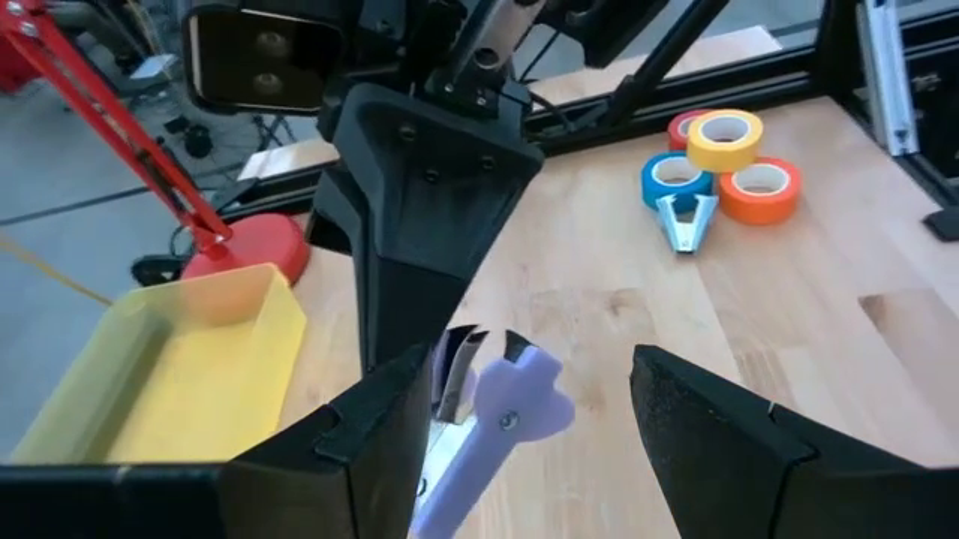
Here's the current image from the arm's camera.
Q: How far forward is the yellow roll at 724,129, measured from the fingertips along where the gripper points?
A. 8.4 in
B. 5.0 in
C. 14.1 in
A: C. 14.1 in
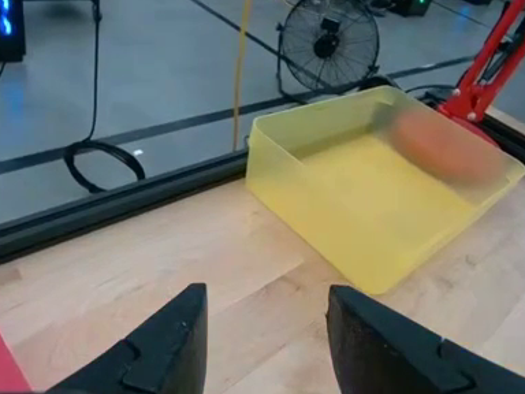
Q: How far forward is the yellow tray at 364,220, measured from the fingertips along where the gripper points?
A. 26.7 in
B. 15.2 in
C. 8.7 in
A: C. 8.7 in
